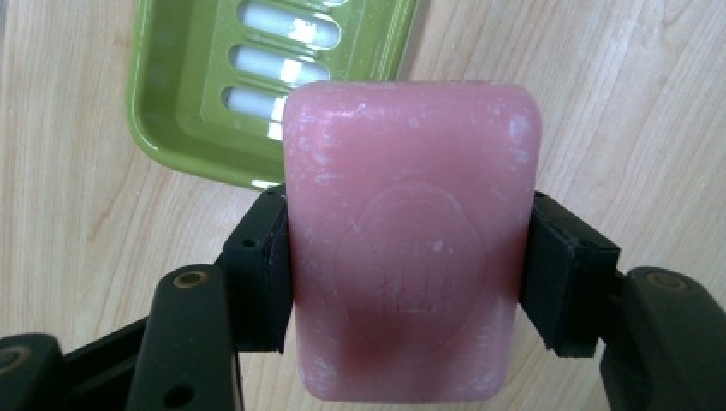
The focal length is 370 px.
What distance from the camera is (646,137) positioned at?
0.549 feet

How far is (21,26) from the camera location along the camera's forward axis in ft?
0.537

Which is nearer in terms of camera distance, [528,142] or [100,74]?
[528,142]

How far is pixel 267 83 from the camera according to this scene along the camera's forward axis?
15.8 centimetres

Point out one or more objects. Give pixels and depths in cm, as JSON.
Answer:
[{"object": "pink soap bar", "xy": [411, 232], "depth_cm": 7.0}, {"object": "green slotted soap dish", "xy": [172, 129], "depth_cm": 14.7}]

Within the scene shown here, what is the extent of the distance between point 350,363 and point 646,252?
0.173 meters

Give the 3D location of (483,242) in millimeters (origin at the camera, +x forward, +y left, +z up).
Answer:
(71, -23, -7)

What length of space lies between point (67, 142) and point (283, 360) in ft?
0.493

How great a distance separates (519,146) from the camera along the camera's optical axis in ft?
0.219

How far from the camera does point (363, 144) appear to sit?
66 millimetres

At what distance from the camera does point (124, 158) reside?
0.573ft

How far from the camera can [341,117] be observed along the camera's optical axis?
2.55 inches

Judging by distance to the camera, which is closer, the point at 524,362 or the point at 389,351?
the point at 389,351

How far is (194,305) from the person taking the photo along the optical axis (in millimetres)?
62

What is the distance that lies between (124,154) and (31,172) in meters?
0.048

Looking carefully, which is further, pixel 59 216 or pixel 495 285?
pixel 59 216

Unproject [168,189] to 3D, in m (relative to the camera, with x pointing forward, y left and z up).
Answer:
(0.177, 0.093, 0.008)

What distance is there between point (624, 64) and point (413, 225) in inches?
6.02
